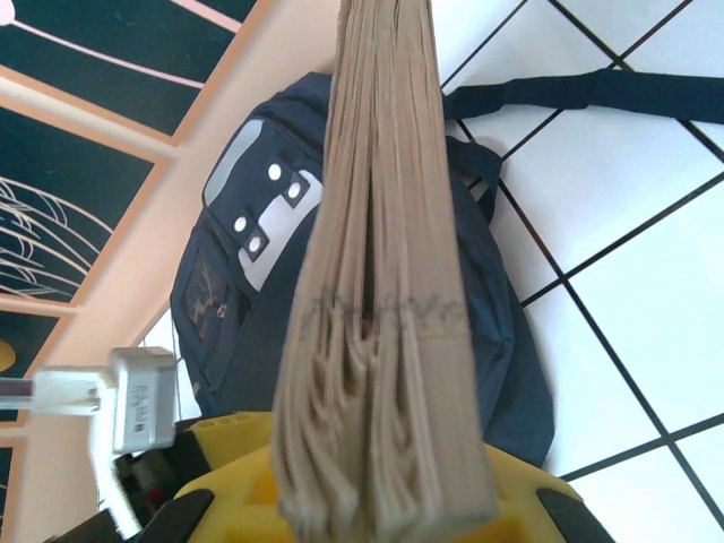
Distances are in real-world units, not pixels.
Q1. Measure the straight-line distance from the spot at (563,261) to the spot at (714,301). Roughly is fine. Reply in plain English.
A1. distance from the spot at (563,261) to the spot at (714,301) is roughly 78 millimeters

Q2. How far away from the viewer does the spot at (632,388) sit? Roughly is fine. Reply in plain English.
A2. From the viewpoint of this photo, the spot at (632,388) is 236 millimeters away.

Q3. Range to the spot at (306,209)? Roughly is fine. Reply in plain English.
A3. The estimated depth of the spot at (306,209) from the camera is 358 millimeters.

